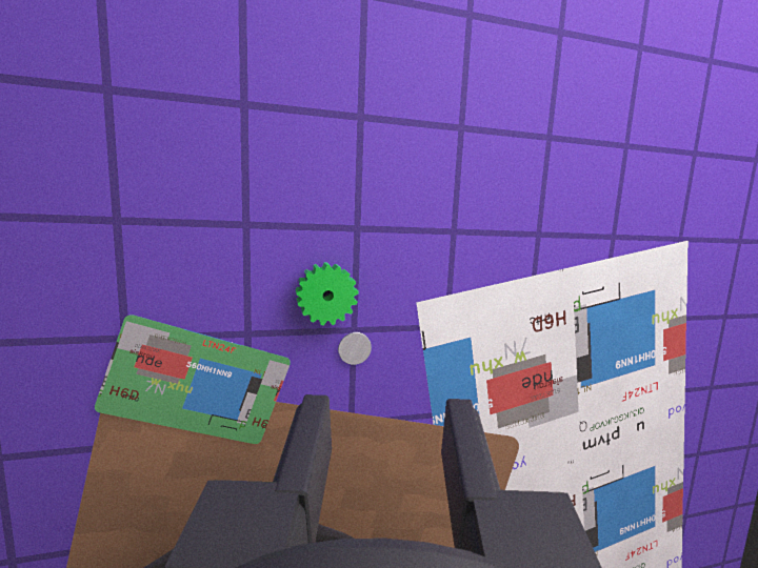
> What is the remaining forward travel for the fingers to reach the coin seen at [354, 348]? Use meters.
Approximately 0.116 meters.
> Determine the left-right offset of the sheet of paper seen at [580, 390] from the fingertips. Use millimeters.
Probably 138 millimeters to the right.
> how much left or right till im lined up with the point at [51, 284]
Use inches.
I'd say 6.3 inches to the left.
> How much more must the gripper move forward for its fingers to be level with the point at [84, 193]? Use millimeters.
Approx. 102 millimeters.
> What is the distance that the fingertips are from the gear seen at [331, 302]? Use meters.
My estimate: 0.115 meters.
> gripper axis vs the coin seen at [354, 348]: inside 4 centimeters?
no
